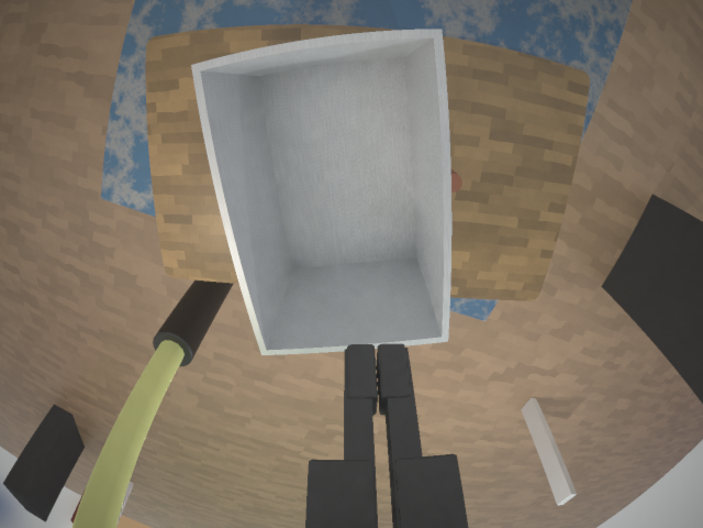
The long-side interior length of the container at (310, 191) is 29.5cm.
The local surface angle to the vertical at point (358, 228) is 90 deg.
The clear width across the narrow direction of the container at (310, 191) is 19.6cm.
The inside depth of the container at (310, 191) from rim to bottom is 19.6cm.
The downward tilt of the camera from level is 63 deg.
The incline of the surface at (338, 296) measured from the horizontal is 90 deg.
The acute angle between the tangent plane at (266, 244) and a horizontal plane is 90 deg.
